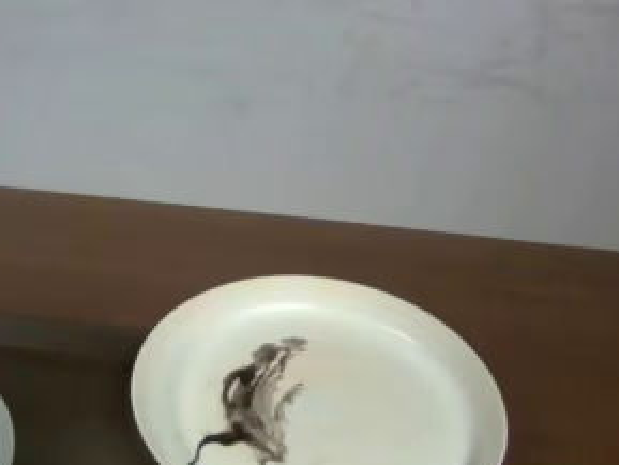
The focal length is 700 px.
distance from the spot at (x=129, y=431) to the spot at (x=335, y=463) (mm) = 107
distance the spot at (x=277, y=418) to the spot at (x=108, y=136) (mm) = 358
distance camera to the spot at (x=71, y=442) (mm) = 335
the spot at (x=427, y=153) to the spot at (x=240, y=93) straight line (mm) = 165
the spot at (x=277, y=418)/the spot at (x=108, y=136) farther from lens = spot at (x=108, y=136)
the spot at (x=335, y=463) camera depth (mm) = 338
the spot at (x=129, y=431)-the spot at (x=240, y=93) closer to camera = spot at (x=129, y=431)
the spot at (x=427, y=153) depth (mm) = 614
